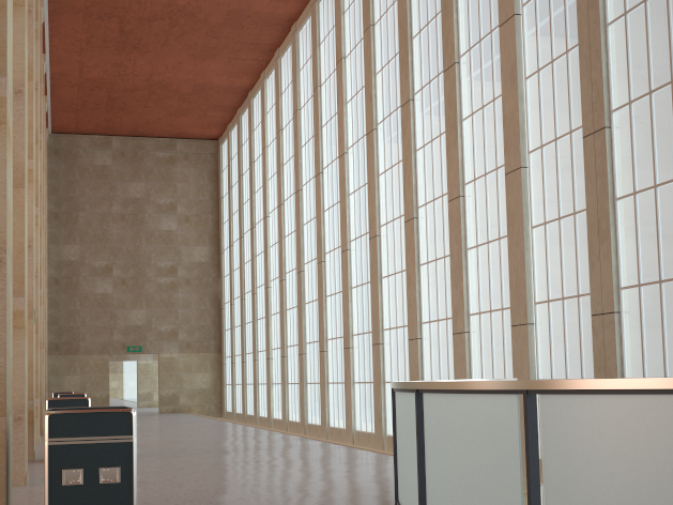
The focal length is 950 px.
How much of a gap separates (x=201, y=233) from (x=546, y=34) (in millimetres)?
41495

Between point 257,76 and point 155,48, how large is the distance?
6.24 meters

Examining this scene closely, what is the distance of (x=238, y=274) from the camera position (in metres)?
54.8

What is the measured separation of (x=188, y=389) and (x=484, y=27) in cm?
3955

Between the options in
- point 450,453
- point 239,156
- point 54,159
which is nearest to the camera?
point 450,453

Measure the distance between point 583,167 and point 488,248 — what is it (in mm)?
4465

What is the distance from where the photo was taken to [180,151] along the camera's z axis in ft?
197

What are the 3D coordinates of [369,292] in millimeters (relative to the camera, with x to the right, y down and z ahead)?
(1109, 1357, 31827)

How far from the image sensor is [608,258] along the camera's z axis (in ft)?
58.9

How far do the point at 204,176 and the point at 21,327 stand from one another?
4361cm

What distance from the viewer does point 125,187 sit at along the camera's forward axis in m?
59.0

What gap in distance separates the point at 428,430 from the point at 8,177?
19.7 feet

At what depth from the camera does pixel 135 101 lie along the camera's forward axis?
5220 cm

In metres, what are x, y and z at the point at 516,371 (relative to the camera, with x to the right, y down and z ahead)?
(4.05, 2.70, 21.36)

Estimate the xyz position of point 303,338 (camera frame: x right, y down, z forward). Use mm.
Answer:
(-1401, 3637, 39747)

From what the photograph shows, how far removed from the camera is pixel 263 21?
136ft

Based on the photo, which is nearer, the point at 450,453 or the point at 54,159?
the point at 450,453

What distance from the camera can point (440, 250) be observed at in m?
26.1

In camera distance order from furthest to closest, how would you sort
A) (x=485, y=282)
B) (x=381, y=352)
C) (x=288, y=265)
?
1. (x=288, y=265)
2. (x=381, y=352)
3. (x=485, y=282)

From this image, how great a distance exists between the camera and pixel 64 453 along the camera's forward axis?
35.3 feet

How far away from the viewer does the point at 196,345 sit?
5891cm

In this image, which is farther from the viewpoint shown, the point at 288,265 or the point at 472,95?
the point at 288,265

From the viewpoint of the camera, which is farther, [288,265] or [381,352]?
[288,265]
